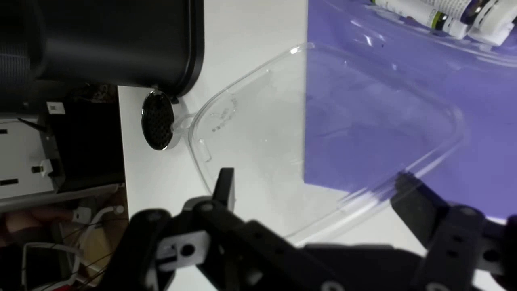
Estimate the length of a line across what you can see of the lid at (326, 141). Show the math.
True size ≈ 19.8 cm
Endpoints: (267, 62), (378, 209)
Size in the image = sqrt((378 - 267)^2 + (209 - 62)^2) = 184 px
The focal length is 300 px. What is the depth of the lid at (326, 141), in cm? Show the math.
Distance = focal length * true size / size in the image = 300 * 19.8 / 184 = 32.3 cm
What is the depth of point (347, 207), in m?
0.303
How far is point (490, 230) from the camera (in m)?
0.112
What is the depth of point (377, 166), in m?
0.278
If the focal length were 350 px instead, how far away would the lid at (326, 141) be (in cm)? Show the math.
Distance = focal length * true size / size in the image = 350 * 19.8 / 184 = 37.7 cm
